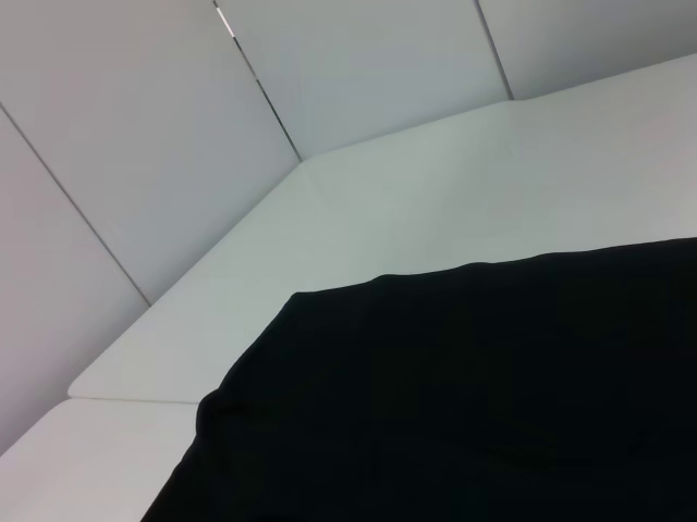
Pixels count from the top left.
> Next: depth of point (408, 84) minus depth of the black shirt @ (490, 404).
A: 54 centimetres
B: 76 centimetres
A
> Is point (113, 398) farther from the camera than point (577, 87), or is it the other way around?
A: point (113, 398)
B: point (577, 87)
B
> Looking at this photo, would you say point (200, 301) is nearer to the camera than point (245, 450)?
A: Yes
B: No
B
> Estimate how far from the lens point (518, 147) is.
A: 513 centimetres
B: 78 centimetres
C: 274 centimetres
D: 147 centimetres
B
> What distance is point (455, 38) from the camera at?
A: 51 centimetres
B: 90 centimetres
B
> Please compute the straight-line distance between the black shirt @ (490, 404) and point (518, 147).
A: 73 centimetres
B: 218 centimetres
C: 42 centimetres
D: 126 centimetres
C
